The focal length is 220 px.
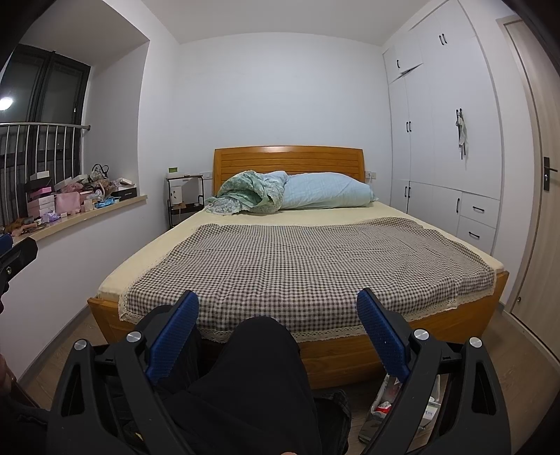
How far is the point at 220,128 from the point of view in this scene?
2.12m

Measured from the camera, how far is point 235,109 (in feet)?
6.81

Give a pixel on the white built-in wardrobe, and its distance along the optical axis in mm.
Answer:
(448, 147), 1281 mm

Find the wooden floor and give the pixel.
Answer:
(525, 385)

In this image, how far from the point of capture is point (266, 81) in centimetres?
200.8

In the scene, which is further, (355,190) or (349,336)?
(355,190)

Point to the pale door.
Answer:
(543,211)

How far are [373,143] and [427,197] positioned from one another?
97.8 cm

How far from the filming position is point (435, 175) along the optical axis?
5.020 ft

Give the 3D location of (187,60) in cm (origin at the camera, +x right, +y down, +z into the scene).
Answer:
(-112.0, -211.8, 183.3)

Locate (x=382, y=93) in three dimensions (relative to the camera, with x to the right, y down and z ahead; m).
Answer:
(1.326, -1.764, 2.085)

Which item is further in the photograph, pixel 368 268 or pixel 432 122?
pixel 432 122

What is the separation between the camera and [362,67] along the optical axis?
6.478 ft

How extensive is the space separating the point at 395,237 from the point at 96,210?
1.81 meters

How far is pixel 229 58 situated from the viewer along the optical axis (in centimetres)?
188.7

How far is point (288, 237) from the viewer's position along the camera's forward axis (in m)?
1.01

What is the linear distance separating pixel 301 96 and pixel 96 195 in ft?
7.39

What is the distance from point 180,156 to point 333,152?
173.1cm

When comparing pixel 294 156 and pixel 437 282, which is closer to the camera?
pixel 437 282

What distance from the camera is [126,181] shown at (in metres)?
1.46
